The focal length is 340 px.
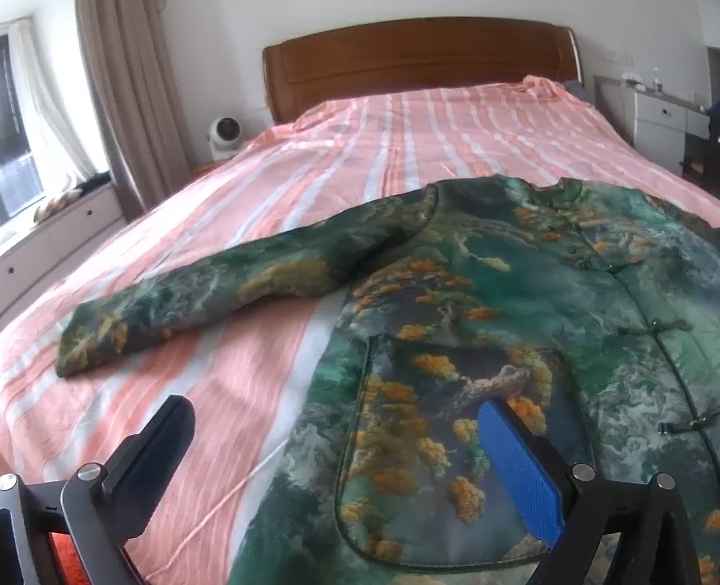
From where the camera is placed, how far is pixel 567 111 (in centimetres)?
131.8

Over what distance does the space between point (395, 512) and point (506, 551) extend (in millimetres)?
59

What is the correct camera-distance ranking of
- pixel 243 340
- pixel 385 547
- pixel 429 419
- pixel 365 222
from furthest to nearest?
pixel 365 222 > pixel 243 340 > pixel 429 419 > pixel 385 547

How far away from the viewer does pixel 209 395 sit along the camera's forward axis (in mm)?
245

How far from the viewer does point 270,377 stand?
25.5 centimetres

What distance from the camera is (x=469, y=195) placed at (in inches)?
18.06

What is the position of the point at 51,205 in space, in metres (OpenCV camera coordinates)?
(-1.675, -0.504, 1.248)

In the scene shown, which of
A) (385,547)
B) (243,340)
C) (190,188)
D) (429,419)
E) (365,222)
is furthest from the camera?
(190,188)

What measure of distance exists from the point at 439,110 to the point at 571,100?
79.6 centimetres

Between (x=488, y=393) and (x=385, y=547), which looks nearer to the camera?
(x=385, y=547)

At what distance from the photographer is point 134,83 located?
155.2 centimetres

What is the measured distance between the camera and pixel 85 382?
0.851 ft

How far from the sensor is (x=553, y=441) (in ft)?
0.50

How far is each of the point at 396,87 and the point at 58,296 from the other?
6.091ft

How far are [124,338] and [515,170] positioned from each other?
0.78 m

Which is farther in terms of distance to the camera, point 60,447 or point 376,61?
point 376,61

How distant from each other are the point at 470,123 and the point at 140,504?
4.905 ft

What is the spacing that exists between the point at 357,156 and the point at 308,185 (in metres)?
0.28

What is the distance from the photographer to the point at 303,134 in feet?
4.83

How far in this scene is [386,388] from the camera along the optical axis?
0.646ft

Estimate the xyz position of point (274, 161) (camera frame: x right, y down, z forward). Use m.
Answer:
(-0.245, -0.384, 0.919)

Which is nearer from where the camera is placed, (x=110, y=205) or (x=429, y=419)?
(x=429, y=419)

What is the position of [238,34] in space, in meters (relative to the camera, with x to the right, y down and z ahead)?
(-0.775, -1.754, 1.698)
